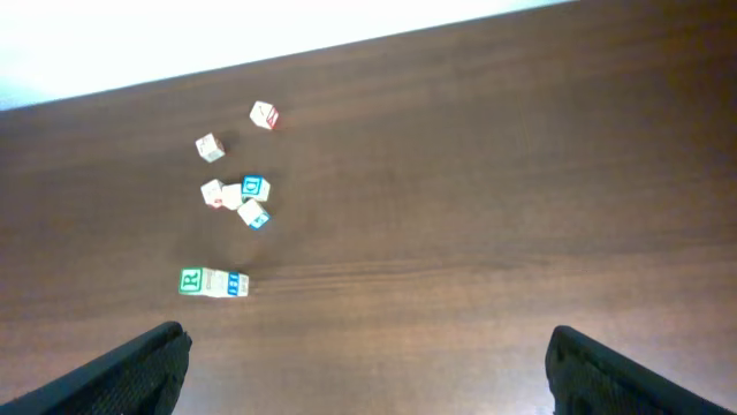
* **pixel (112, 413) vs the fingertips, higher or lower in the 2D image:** lower
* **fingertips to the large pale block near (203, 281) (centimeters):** 40
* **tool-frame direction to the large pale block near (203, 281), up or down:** down
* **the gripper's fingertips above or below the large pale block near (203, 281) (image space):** below
